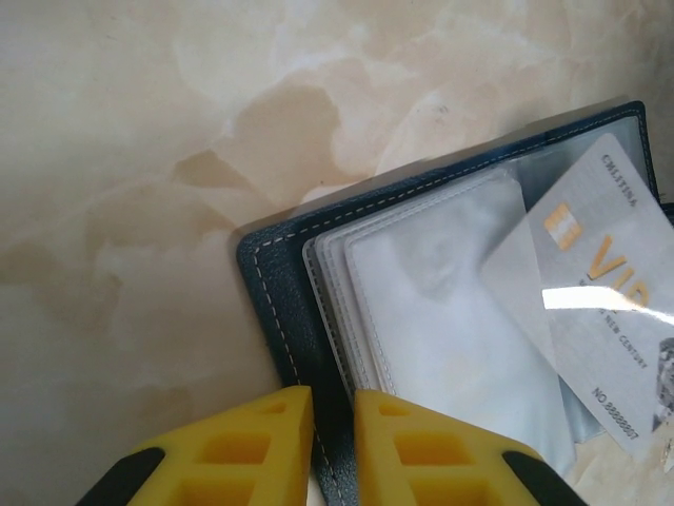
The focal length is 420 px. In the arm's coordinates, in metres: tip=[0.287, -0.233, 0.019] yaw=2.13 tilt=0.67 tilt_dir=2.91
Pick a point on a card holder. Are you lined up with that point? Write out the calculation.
Card holder: at (270, 253)
Spot straight below the gripper: (332, 407)
Gap right in the image ≈ -0.015 m
Gap up in the image ≈ 0.035 m
Image right, in the arm's axes = (cos(yaw), sin(yaw)) = (cos(2.13), sin(2.13)) = (-0.531, 0.848)
Image up, in the arm's axes = (-sin(yaw), cos(yaw)) = (-0.848, -0.531)
Move = gap right * image right + gap up * image up = -0.015 * (-0.531, 0.848) + 0.035 * (-0.848, -0.531) = (-0.022, -0.031) m
New position = tip + move = (0.287, -0.233) + (-0.022, -0.031) = (0.265, -0.264) m
Distance to move = sqrt((-0.022)^2 + (-0.031)^2) = 0.038 m
Lined up (within 0.02 m)? 0.038 >= 0.02, so no
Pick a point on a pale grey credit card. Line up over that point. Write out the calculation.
Pale grey credit card: at (595, 305)
Spot straight below the gripper: (332, 407)
Gap right in the image ≈ 0.077 m
Gap up in the image ≈ 0.021 m
Image right, in the arm's axes = (cos(yaw), sin(yaw)) = (cos(2.13), sin(2.13)) = (-0.531, 0.848)
Image up, in the arm's axes = (-sin(yaw), cos(yaw)) = (-0.848, -0.531)
Move = gap right * image right + gap up * image up = 0.077 * (-0.531, 0.848) + 0.021 * (-0.848, -0.531) = (-0.059, 0.054) m
New position = tip + move = (0.287, -0.233) + (-0.059, 0.054) = (0.228, -0.179) m
Distance to move = sqrt((-0.059)^2 + 0.054^2) = 0.080 m
Lined up already (within 0.02 m)? 0.080 >= 0.02, so no
